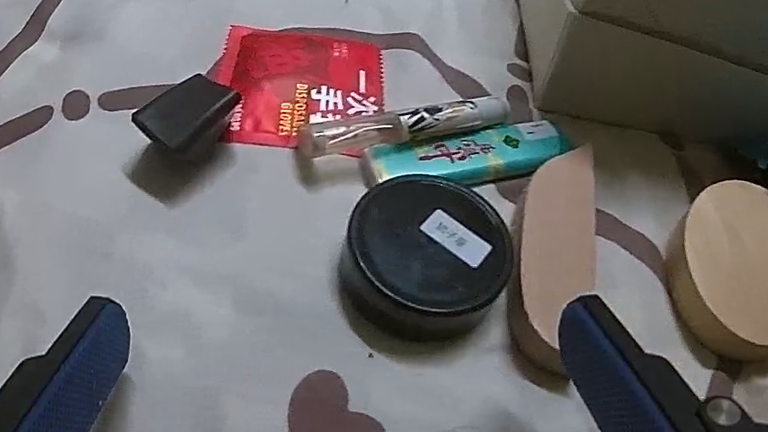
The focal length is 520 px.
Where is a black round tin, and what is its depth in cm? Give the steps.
Pixel: (426, 259)
Edges: (345, 234), (507, 284)
Span in pixels = sqrt((507 - 345)^2 + (284 - 234)^2) = 170 px
Actual span: about 4.7 cm
Depth = focal length * actual span / span in pixels = 520 * 4.7 / 170 = 14.4 cm
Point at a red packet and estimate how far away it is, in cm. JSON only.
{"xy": [307, 90], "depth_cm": 19.4}
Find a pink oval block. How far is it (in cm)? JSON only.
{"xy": [557, 251], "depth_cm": 14.4}
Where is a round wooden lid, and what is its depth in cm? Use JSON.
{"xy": [743, 272], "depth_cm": 13.2}
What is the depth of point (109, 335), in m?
0.104
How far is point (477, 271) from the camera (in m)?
0.136
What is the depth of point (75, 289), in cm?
13.1
